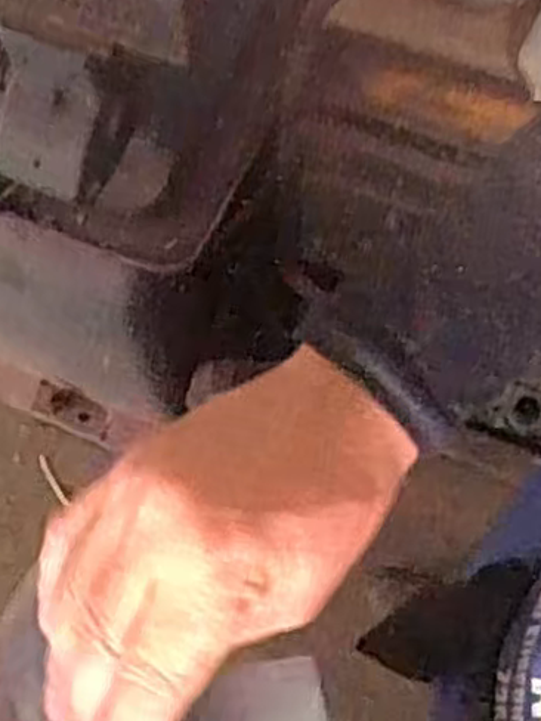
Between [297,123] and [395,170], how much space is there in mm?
106

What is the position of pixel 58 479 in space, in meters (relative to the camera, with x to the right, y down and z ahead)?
(-0.278, 0.157, 1.346)

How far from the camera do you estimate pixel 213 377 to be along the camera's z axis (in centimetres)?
119.8

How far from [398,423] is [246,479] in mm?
55

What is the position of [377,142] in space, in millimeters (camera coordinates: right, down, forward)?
(99, -200, 917)

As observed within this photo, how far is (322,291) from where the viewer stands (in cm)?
112.4

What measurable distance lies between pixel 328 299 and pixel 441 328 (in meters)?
0.142

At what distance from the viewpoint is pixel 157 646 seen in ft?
0.929

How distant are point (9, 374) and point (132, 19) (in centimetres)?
78.4

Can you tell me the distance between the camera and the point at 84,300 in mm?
1047

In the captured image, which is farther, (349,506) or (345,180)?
(345,180)

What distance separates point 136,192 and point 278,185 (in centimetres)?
13.6

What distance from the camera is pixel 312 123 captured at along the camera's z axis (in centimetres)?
91.0

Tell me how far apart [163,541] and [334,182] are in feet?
2.373

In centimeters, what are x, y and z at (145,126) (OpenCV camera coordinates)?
(-11.1, -21.1, 91.2)

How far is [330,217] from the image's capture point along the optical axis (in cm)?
102.3

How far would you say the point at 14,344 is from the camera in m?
1.312

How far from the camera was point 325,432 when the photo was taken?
0.310 m

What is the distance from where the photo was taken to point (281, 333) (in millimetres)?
1181
